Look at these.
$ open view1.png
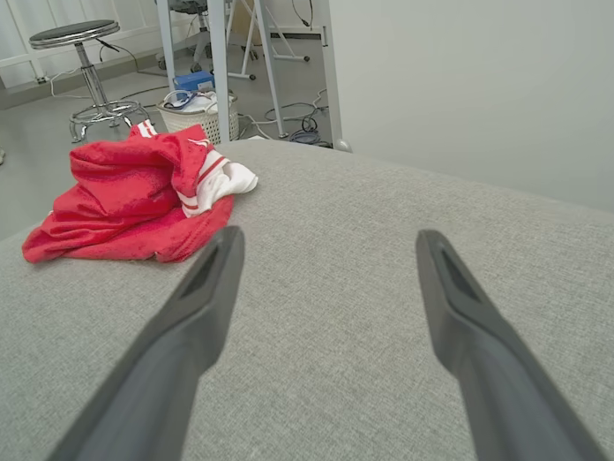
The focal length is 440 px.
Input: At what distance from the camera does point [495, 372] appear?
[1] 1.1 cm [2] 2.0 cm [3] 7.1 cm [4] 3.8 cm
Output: 3
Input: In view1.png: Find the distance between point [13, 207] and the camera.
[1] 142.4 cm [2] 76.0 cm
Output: 1
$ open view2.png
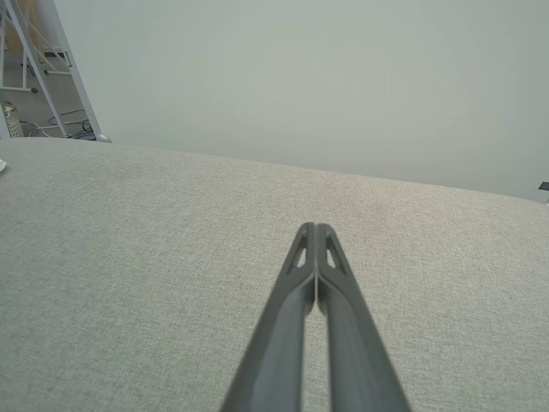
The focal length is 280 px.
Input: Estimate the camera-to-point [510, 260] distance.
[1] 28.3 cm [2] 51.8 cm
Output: 1
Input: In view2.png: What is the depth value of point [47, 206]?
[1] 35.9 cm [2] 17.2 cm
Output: 1
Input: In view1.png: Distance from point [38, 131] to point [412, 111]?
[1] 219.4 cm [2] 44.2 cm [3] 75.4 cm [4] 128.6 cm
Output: 1
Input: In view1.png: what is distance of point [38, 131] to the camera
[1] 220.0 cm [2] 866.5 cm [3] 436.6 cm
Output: 1
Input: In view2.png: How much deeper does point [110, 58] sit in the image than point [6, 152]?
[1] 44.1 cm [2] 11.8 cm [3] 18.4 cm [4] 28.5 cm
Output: 3
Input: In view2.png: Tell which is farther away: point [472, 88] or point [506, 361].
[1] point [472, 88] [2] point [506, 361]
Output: 1
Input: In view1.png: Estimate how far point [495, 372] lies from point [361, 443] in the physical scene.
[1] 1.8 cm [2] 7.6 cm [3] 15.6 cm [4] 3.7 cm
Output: 3
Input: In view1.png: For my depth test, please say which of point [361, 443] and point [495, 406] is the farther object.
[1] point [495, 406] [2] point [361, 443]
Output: 2
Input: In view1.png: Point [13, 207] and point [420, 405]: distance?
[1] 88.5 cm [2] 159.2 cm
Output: 2
